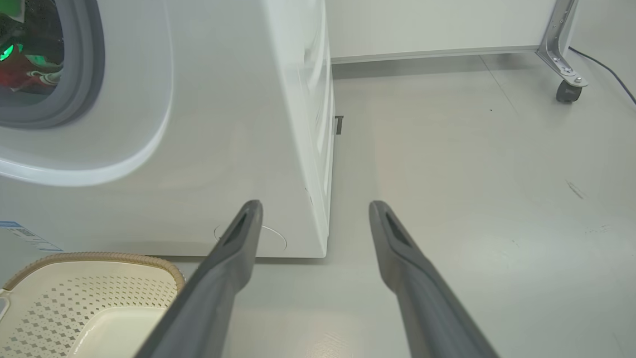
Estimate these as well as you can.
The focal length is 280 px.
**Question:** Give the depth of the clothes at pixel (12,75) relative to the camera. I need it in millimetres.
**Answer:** 275 mm

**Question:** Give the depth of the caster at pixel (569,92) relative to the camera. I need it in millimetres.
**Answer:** 651 mm

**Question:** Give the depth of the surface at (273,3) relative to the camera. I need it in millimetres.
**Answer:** 170 mm

